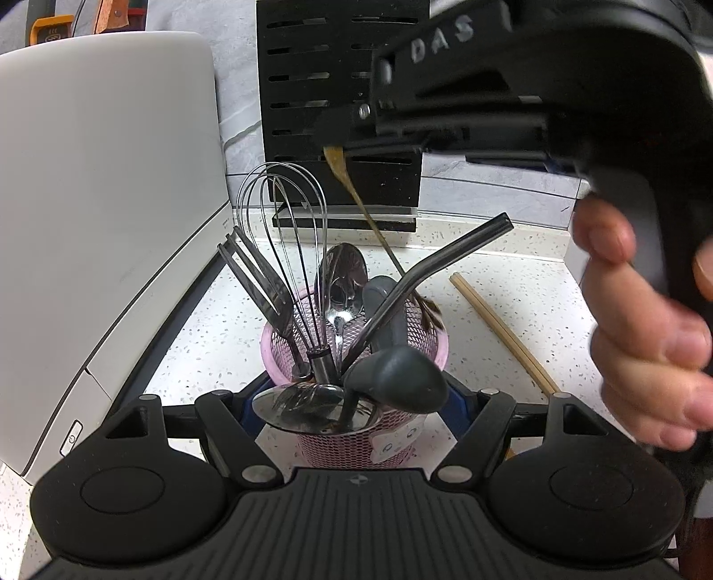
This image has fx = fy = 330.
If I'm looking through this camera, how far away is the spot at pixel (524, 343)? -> approx. 0.274 metres
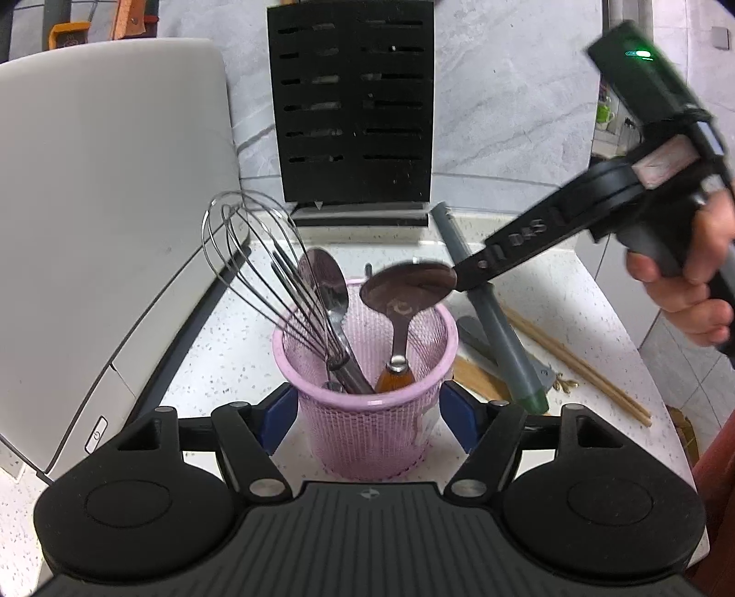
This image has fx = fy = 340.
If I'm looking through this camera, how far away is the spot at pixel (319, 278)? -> approx. 0.172 metres
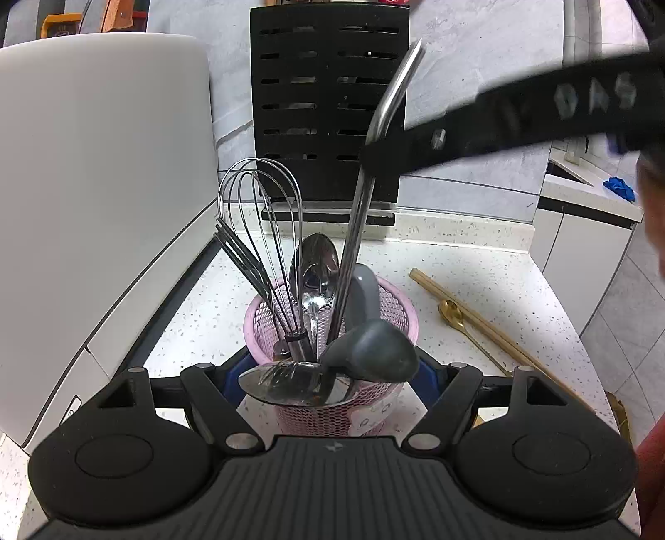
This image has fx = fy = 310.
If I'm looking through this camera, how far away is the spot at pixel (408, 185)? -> approx. 0.370 metres
